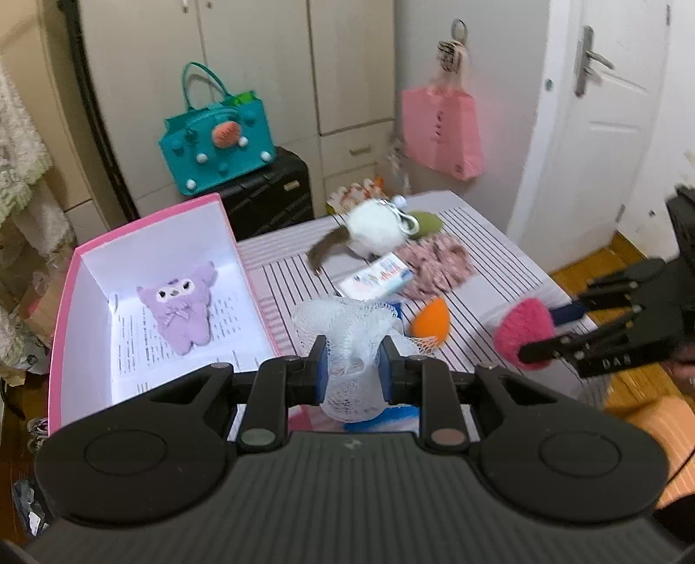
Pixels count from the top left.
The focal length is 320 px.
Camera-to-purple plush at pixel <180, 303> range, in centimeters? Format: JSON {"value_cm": 32.6}
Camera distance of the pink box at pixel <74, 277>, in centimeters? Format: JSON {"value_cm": 26.6}
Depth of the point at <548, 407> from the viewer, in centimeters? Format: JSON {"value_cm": 6.4}
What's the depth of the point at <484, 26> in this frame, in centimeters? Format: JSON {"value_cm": 66.5}
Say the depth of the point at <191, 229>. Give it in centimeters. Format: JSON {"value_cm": 36.0}
